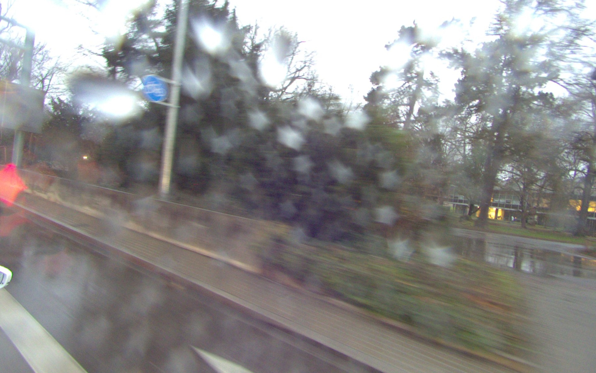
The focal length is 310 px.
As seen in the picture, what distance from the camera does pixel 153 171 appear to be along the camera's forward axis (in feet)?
31.8

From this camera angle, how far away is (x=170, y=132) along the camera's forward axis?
765 cm

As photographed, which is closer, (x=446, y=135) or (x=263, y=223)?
(x=263, y=223)

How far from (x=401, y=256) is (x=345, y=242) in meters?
1.52

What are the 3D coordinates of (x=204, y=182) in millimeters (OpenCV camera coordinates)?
(-2866, -344, 9229)

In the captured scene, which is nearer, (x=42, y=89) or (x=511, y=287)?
(x=511, y=287)

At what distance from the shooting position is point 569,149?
1522 centimetres

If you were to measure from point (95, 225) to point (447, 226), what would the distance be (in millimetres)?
8495

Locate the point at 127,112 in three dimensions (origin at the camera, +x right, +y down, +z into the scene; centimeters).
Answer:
(-601, -278, 1070)

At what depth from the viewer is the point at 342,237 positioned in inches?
240

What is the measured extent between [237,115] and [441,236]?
271 inches

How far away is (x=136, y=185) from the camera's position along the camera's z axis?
11414 mm

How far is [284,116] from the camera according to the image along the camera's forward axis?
579 centimetres

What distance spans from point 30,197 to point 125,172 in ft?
10.7

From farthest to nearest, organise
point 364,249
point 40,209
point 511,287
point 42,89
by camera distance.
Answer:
point 42,89
point 40,209
point 511,287
point 364,249

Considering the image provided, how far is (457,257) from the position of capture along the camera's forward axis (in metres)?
6.33

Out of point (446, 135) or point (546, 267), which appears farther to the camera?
point (546, 267)

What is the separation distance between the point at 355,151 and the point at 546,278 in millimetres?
6423

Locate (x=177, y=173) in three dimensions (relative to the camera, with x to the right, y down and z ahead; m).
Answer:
(-3.59, -0.61, 9.04)

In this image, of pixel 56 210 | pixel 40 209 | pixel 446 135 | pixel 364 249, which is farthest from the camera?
pixel 56 210

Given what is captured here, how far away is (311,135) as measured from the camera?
5698 mm

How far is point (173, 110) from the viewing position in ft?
24.9

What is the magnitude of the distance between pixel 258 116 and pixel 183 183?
12.3 ft
